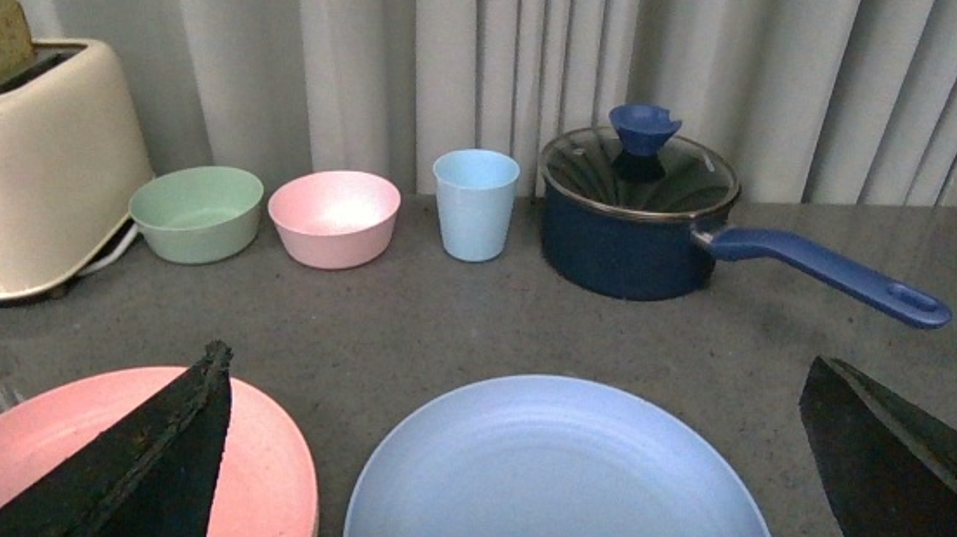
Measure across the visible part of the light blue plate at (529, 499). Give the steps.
Physical span ≈ 22.0 cm
Edges: (351, 502), (753, 502)
Apparent span = 753 - 351 = 402 px
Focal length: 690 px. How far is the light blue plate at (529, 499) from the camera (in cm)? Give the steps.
Distance from the camera = focal length · physical span / apparent span = 690 · 22.0 / 402 = 37.8 cm
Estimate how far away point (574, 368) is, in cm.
50.1
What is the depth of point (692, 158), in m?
0.605
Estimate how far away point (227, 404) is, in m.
0.100
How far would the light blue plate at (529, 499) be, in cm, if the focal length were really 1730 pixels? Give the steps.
Distance from the camera = focal length · physical span / apparent span = 1730 · 22.0 / 402 = 94.7 cm
